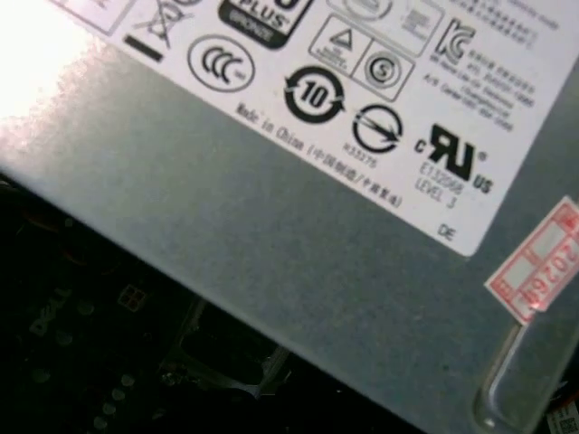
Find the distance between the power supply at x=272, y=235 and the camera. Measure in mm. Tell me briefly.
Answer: About 39mm.
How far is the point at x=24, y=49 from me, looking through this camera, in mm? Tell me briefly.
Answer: The camera is 39mm from the point at x=24, y=49.
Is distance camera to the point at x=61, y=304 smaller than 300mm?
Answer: Yes.
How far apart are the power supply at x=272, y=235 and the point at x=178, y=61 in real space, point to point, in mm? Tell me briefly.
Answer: Roughly 22mm.
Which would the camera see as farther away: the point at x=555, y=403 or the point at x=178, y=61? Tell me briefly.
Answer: The point at x=555, y=403, it's more distant.
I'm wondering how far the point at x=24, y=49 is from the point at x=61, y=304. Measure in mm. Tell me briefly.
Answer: I get 166mm.
